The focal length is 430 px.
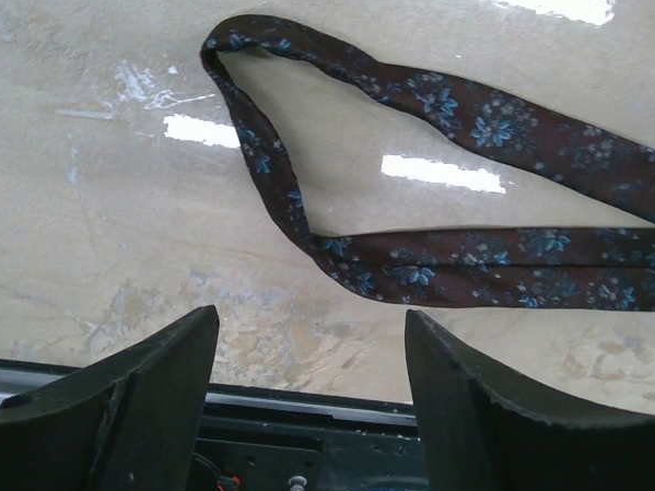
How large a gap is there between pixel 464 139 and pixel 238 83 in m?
0.103

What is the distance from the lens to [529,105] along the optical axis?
0.625 feet

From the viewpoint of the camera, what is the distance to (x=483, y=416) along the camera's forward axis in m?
0.072

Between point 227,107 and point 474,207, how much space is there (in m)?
0.130

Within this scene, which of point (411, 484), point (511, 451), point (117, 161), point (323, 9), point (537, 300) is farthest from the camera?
point (411, 484)

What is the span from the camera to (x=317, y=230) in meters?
0.225

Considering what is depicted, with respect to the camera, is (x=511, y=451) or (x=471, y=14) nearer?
(x=511, y=451)

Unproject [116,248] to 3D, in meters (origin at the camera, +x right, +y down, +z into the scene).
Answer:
(-0.113, 0.002, 0.228)

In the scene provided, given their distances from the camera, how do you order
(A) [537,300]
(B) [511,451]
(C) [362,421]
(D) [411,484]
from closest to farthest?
1. (B) [511,451]
2. (A) [537,300]
3. (C) [362,421]
4. (D) [411,484]

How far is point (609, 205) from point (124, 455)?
0.234 meters

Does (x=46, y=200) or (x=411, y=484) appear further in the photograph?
(x=411, y=484)

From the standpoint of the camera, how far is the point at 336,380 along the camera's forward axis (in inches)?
10.82

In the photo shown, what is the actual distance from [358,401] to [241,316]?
101 mm

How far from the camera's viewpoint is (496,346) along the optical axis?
10.39 inches

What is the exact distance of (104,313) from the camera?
24.7cm

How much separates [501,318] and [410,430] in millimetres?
105

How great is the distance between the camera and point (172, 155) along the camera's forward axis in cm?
20.5

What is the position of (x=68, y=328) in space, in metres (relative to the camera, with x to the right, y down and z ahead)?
(-0.154, 0.049, 0.252)

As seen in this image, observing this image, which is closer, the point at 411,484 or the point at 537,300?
the point at 537,300

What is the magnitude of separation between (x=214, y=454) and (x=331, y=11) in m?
0.276

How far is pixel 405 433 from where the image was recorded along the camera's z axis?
0.294 meters

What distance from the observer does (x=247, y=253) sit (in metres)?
0.230

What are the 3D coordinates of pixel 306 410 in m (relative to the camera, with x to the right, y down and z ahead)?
(-0.014, 0.112, 0.288)
